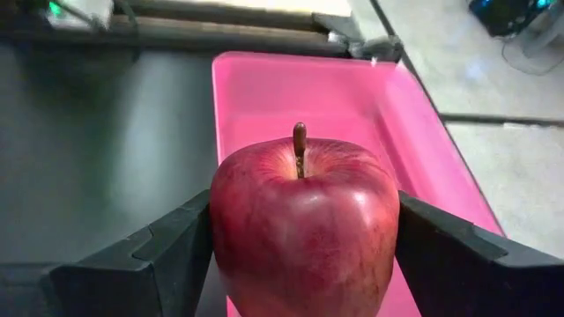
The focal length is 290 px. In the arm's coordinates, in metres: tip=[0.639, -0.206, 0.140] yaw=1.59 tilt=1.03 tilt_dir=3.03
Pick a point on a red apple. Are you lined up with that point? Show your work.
Red apple: at (305, 220)
Spot straight below the gripper: (308, 205)
Error right in the picture ≈ -0.010 m
Error up in the picture ≈ -0.020 m
Picture right, in the arm's axes = (cos(yaw), sin(yaw)) = (cos(1.59), sin(1.59)) = (-0.019, 1.000)
Picture up, in the arm's axes = (-sin(yaw), cos(yaw)) = (-1.000, -0.019)
Move = error right * picture right + error up * picture up = -0.010 * (-0.019, 1.000) + (-0.020) * (-1.000, -0.019) = (0.020, -0.010) m
New position = tip + move = (0.639, -0.206) + (0.020, -0.010) = (0.659, -0.216) m
Length of the move = sqrt(0.020^2 + (-0.010)^2) = 0.022 m
Lined up (within 0.02 m)? 0.022 >= 0.02, so no
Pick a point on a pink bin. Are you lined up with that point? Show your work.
Pink bin: at (352, 98)
Spot straight below the gripper: (308, 205)
Error right in the picture ≈ 0.083 m
Error up in the picture ≈ 0.179 m
Picture right, in the arm's axes = (cos(yaw), sin(yaw)) = (cos(1.59), sin(1.59)) = (-0.019, 1.000)
Picture up, in the arm's axes = (-sin(yaw), cos(yaw)) = (-1.000, -0.019)
Move = error right * picture right + error up * picture up = 0.083 * (-0.019, 1.000) + 0.179 * (-1.000, -0.019) = (-0.181, 0.080) m
New position = tip + move = (0.639, -0.206) + (-0.181, 0.080) = (0.458, -0.126) m
Length of the move = sqrt((-0.181)^2 + 0.080^2) = 0.198 m
Lined up (within 0.02 m)? 0.198 >= 0.02, so no
